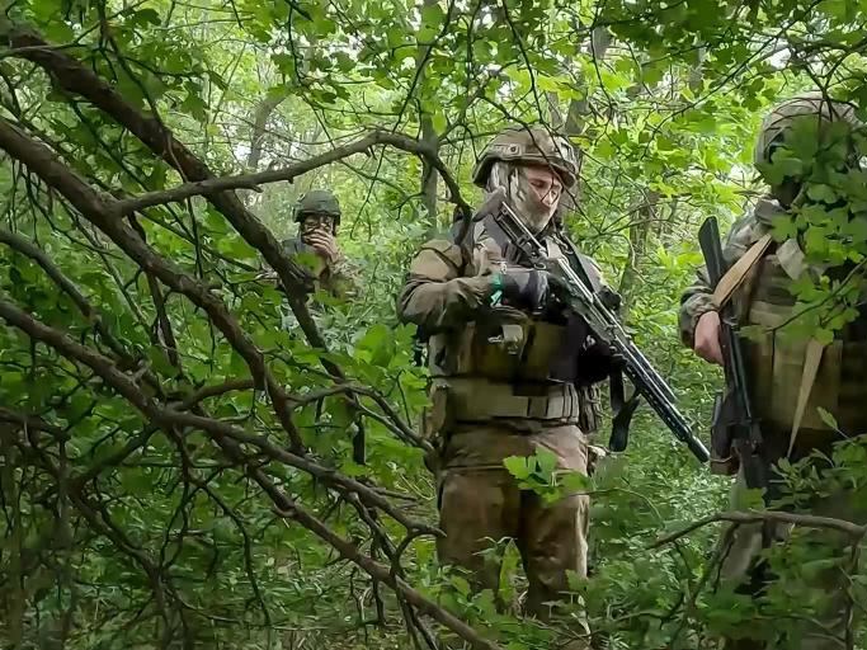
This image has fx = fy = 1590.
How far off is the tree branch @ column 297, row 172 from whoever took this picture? About 278cm from the camera.
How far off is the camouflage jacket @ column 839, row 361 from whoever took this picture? About 415cm from the camera.
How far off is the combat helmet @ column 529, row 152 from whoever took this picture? About 473cm from the camera.
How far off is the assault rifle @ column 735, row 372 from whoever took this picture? About 434cm from the camera.
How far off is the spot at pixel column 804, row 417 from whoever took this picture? About 421cm from the camera.
